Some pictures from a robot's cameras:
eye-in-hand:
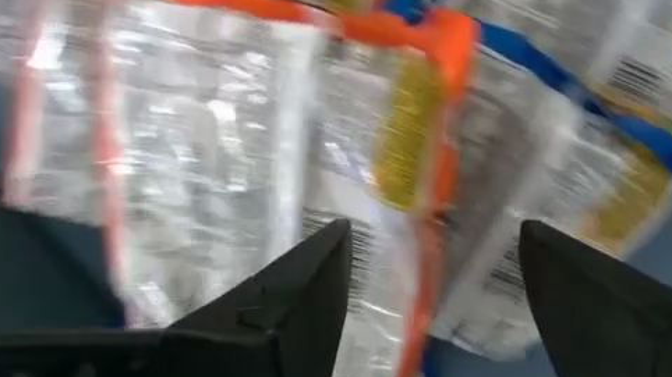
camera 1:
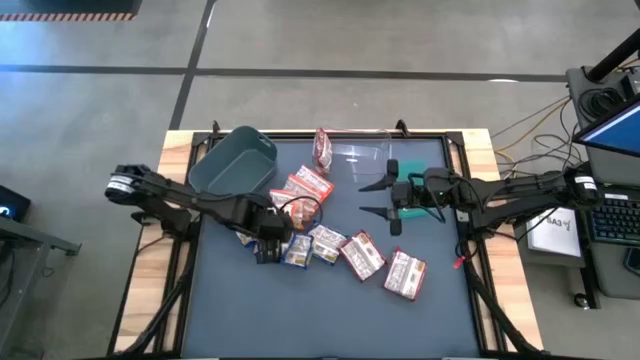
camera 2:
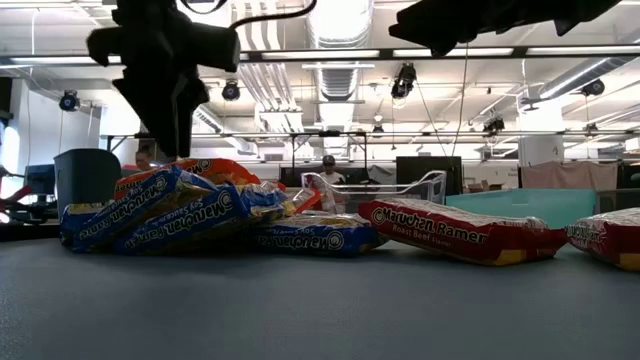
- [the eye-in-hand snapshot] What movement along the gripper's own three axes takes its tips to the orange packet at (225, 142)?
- Estimate: 0.056 meters left, 0.019 meters up and 0.018 meters forward.
